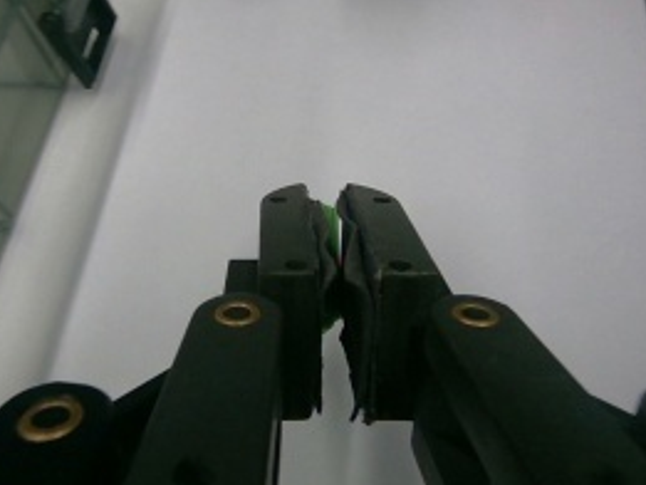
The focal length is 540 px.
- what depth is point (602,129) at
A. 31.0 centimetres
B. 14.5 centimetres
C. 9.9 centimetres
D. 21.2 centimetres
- B. 14.5 centimetres
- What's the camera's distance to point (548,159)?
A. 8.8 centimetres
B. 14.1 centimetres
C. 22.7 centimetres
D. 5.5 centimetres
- B. 14.1 centimetres
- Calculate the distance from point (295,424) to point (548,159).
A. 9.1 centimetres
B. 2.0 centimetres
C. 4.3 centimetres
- A. 9.1 centimetres
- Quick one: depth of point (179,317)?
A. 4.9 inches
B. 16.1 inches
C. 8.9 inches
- A. 4.9 inches
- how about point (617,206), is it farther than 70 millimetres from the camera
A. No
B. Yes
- B. Yes
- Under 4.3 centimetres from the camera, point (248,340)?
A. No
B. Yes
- A. No
